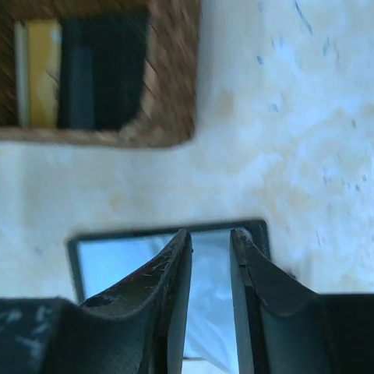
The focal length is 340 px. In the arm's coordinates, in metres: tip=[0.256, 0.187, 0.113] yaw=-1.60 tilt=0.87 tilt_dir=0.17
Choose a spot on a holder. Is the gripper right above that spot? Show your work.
Holder: at (117, 266)
Where the gripper would land: (244, 214)
Offset right in the picture ≈ -0.100 m
Offset up in the picture ≈ -0.042 m
Picture right, in the arm's axes = (cos(yaw), sin(yaw)) = (cos(-1.60), sin(-1.60)) = (-0.029, -1.000)
Picture up, in the arm's axes = (-sin(yaw), cos(yaw)) = (1.000, -0.029)
Move = offset right * picture right + offset up * picture up = -0.100 * (-0.029, -1.000) + (-0.042) * (1.000, -0.029) = (-0.039, 0.101) m
Target = tip + move = (0.256, 0.187) + (-0.039, 0.101) = (0.217, 0.288) m
Distance to move = sqrt((-0.039)^2 + 0.101^2) = 0.108 m
Lined up (within 0.02 m)? 0.108 >= 0.02, so no
